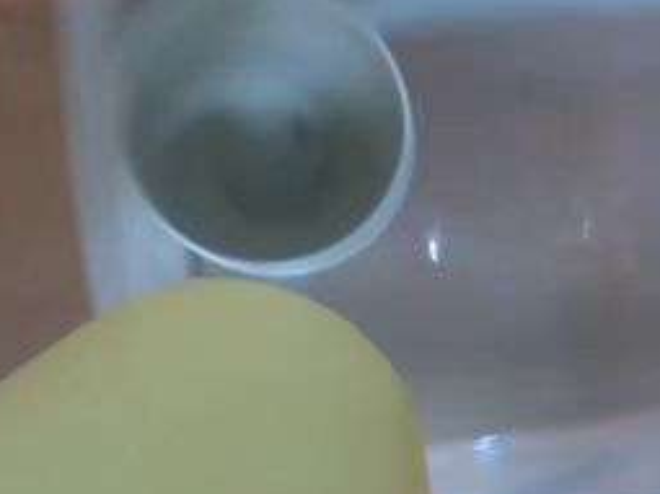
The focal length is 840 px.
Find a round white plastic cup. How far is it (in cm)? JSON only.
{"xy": [267, 135], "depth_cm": 25.9}
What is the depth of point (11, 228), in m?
0.29
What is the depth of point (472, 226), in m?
0.32
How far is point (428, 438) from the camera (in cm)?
32.4
